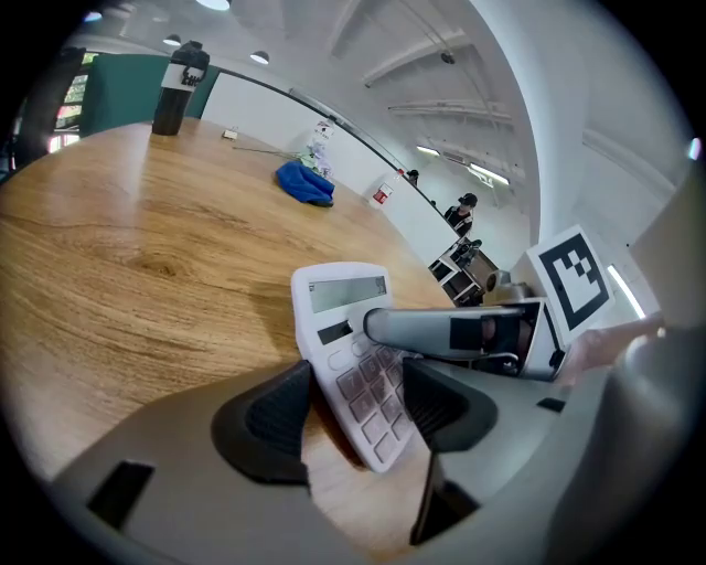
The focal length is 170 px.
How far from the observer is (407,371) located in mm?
84

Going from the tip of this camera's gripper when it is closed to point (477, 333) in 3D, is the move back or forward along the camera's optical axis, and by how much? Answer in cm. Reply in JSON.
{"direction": "back", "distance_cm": 3.0}

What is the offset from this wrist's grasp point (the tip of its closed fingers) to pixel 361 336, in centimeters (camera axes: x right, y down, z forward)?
(-0.1, -1.1, 1.2)

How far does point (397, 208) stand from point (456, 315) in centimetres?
94.7

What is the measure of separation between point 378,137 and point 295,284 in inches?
247.97

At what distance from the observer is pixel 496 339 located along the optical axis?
0.07 meters

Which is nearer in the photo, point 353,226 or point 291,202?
point 291,202

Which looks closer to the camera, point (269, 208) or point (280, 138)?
point (269, 208)

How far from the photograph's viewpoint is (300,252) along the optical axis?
0.19m

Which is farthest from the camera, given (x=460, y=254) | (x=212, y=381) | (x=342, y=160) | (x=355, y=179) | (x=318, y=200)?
(x=460, y=254)

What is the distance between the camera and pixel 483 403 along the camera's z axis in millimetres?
38

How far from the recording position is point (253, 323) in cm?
10.5

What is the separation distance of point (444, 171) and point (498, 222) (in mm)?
2330

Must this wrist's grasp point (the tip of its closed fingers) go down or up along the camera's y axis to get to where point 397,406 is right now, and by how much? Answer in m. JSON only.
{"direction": "down", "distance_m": 0.041}

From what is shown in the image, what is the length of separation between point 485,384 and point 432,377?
0.02 metres

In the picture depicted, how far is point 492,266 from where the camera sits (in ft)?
11.59

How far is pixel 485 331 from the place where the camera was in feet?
0.25

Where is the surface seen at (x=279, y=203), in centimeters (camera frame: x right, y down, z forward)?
(-11.7, -12.4, 24.2)

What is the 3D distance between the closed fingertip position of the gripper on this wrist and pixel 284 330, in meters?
0.06

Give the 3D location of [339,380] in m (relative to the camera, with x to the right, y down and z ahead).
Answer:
(-0.008, 0.062, 0.094)

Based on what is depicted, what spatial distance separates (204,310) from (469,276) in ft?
15.45

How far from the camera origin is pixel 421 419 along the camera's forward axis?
0.07 meters

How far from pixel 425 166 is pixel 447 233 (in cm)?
546.3

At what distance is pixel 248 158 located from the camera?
304 mm

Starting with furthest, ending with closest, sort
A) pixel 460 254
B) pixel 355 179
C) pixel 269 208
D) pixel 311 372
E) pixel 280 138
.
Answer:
pixel 460 254 → pixel 355 179 → pixel 280 138 → pixel 269 208 → pixel 311 372

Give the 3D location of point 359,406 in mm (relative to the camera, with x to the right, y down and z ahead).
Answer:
(4, 79, 90)

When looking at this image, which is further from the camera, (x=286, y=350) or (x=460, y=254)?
(x=460, y=254)
